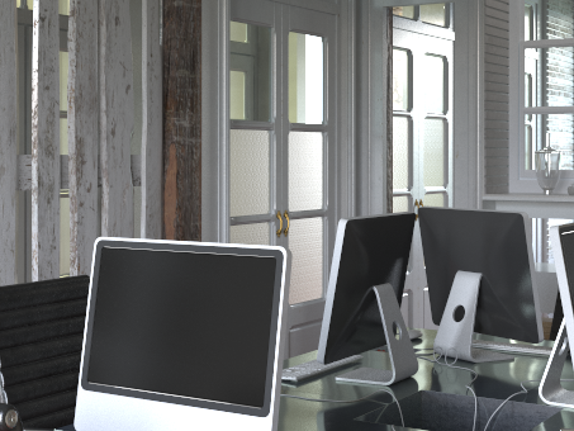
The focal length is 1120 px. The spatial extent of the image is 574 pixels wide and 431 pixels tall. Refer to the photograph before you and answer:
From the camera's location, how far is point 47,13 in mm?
3717

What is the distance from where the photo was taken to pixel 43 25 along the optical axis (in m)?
3.70

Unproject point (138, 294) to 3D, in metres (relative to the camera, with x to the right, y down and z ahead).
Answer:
(-0.31, 0.17, 2.35)

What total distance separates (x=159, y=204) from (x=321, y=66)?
148 cm

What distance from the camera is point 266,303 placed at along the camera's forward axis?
220 cm

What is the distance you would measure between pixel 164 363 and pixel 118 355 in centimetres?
12

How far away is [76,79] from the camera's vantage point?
3859 mm

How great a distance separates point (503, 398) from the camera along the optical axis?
3.13 m

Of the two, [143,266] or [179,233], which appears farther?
[179,233]

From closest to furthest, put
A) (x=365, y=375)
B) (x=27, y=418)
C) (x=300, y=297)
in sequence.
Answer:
(x=27, y=418) < (x=365, y=375) < (x=300, y=297)

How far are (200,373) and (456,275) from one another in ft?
5.54

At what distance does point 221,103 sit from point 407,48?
2016 mm

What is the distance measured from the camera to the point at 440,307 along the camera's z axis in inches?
154

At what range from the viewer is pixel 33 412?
3.12 metres

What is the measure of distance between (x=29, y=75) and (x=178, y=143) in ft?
5.94

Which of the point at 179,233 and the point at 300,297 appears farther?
the point at 300,297

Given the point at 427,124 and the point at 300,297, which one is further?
the point at 427,124

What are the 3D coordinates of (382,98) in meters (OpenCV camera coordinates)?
(0.47, -0.59, 5.63)

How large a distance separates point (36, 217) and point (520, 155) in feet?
9.16

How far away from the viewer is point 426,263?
3.94m

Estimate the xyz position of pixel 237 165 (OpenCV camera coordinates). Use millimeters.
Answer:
(-213, -216, 4818)

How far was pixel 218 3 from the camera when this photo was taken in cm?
454

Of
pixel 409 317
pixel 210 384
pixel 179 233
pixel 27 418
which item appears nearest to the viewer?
pixel 210 384
